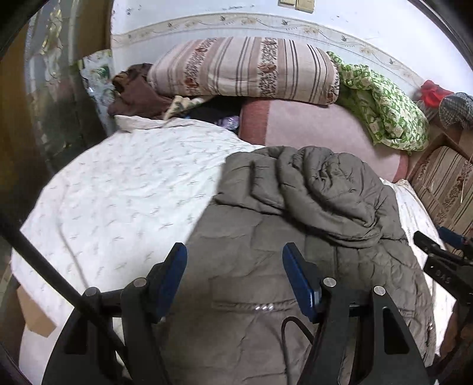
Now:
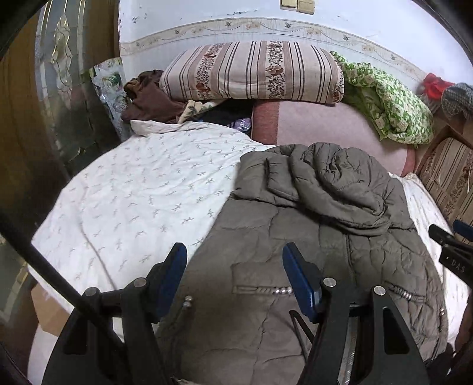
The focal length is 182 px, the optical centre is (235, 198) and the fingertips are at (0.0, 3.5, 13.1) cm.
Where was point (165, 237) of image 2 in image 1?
[142, 243]
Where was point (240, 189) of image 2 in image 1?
[222, 194]
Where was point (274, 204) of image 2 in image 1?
[258, 211]
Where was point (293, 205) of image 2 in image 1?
[279, 212]
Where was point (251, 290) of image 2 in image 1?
[229, 307]
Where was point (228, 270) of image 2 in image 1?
[206, 283]
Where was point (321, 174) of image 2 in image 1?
[310, 182]
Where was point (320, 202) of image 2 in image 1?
[307, 212]
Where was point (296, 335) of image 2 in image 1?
[282, 350]
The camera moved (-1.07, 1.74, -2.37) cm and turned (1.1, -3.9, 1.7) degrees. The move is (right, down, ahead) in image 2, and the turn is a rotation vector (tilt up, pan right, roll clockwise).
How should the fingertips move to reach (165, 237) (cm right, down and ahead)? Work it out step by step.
Same point in image 1: (142, 243)
Lens distortion: too large to triangulate
Depth ≈ 31.8 cm
Right of the camera ≈ -13.0 cm
Down from the camera ≈ 7.2 cm
From the fingertips = (right, down, depth) − fingertips = (-13.0, 7.2, 31.8) − (0.0, 3.5, 13.1) = (-13.0, 3.7, 18.7) cm
Would the fingertips close on that exact spot? no
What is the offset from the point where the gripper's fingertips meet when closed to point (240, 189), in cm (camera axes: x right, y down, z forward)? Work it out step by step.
Same point in image 1: (222, 194)
Lens distortion: small
With the camera's turn undone = (222, 194) rotated by (-1.1, 3.9, -1.7) degrees = (234, 198)
Disparity in y = 198 − 189 = 9 px, too small to triangulate
Depth ≈ 37.7 cm
Right of the camera = (x − centre x) × depth / focal length = (240 − 235) × 37.7 / 182 = 1.0 cm
Down from the camera = (y − centre y) × depth / focal length = (189 − 198) × 37.7 / 182 = -1.9 cm
From the fingertips = (right, down, depth) − fingertips = (1.0, -1.9, 37.7) − (0.0, 3.5, 13.1) = (1.0, -5.4, 24.6) cm
Would the fingertips close on that exact spot? no
